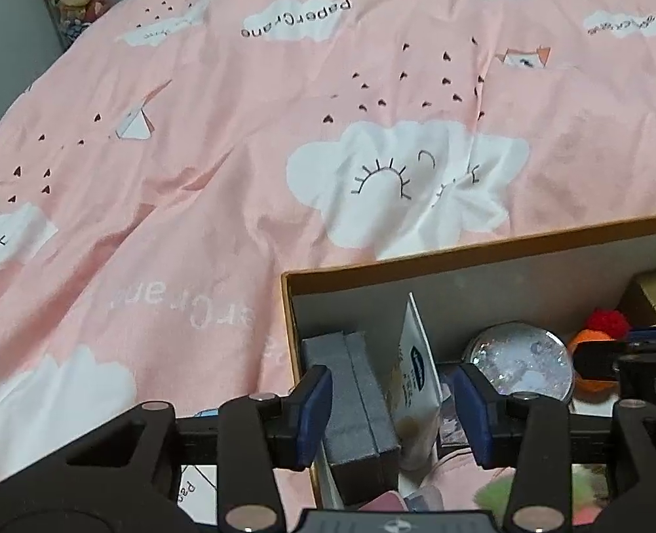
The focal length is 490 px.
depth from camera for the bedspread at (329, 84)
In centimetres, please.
About 56.2 centimetres from the camera.
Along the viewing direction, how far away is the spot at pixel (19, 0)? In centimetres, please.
Approximately 147.2 centimetres.
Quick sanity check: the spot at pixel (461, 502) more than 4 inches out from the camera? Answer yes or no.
yes
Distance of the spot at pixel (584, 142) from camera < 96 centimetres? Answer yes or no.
yes
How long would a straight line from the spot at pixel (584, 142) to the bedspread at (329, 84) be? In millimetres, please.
Straight line: 309 millimetres.
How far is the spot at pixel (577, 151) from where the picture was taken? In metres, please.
It's about 0.392 metres away.
